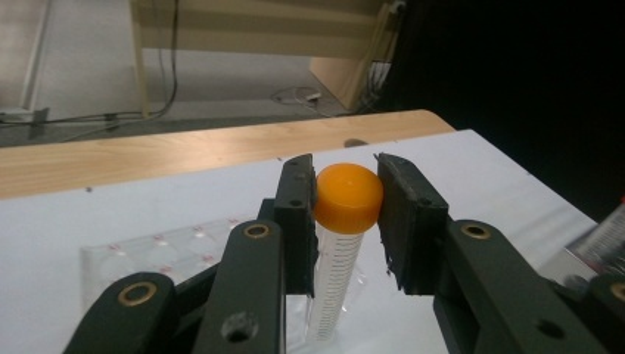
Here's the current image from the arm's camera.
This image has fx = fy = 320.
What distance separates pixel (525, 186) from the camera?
487 mm
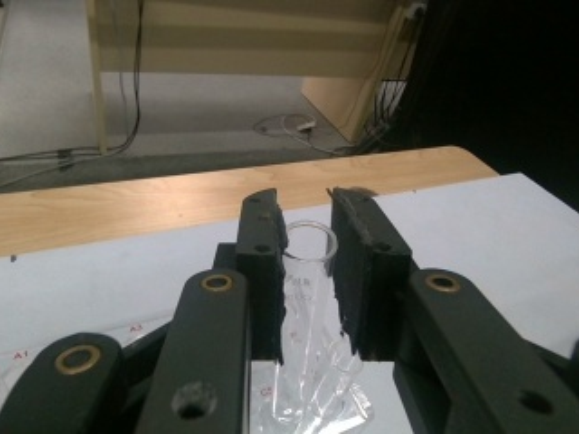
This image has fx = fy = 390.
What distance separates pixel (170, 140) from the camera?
1672 mm
